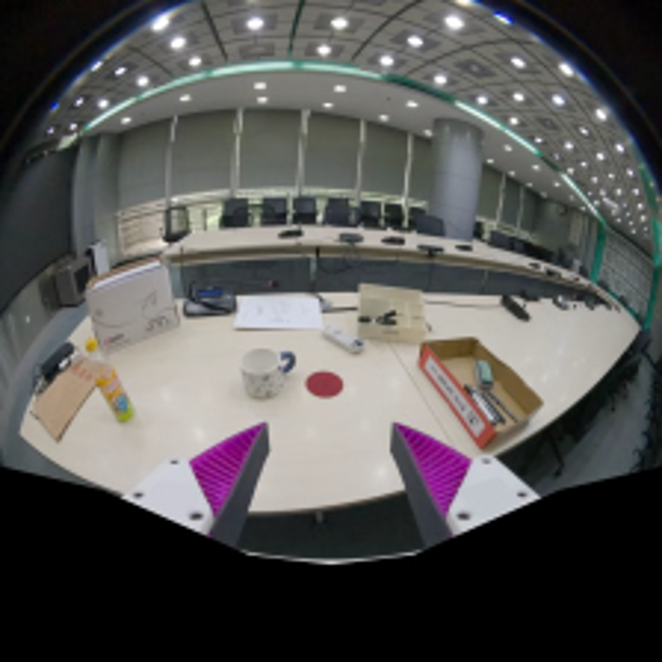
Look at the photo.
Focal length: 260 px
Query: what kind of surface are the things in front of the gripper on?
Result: they're on a smooth, pale table top.
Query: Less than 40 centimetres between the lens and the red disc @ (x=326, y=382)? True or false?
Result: False
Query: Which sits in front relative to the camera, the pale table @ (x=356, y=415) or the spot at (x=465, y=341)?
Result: The pale table @ (x=356, y=415), by the look of it.
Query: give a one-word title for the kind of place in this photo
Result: office
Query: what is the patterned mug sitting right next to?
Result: a red disc
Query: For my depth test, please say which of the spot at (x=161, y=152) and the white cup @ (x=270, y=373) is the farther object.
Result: The spot at (x=161, y=152) is farther.
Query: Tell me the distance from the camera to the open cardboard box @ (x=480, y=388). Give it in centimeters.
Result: It's about 60.2 centimetres away.
